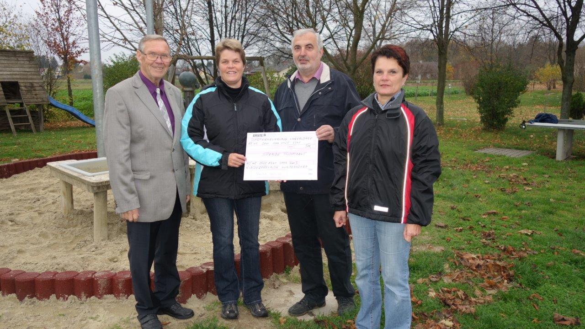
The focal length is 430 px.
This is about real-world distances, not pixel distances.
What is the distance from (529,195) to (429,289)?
157 inches

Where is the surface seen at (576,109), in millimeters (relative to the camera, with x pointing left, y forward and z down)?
(-9762, 14773, -1893)

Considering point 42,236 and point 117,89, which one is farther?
point 42,236

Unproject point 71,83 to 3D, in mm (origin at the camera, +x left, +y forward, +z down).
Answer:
(13579, 26359, -4947)

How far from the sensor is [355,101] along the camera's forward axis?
334 cm

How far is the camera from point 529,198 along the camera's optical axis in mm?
6695

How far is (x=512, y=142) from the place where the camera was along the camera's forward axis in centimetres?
1250

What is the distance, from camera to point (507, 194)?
7.03 meters

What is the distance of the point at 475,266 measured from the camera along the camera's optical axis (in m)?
4.35

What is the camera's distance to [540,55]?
1116 inches

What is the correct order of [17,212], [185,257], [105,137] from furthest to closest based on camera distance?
[17,212] → [185,257] → [105,137]

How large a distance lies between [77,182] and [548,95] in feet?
113

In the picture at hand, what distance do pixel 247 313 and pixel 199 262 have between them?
0.98 m

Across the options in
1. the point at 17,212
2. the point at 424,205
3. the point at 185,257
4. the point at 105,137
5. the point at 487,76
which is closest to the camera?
the point at 424,205

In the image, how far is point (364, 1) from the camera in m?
14.9

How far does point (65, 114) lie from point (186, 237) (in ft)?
62.1

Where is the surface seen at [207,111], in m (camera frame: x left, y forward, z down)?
(0.64, 3.26, -0.40)

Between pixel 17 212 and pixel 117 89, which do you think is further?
pixel 17 212

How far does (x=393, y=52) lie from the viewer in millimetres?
2664

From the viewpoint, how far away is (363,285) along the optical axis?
9.62ft

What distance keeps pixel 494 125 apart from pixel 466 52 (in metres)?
8.81

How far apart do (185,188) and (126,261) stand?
139cm
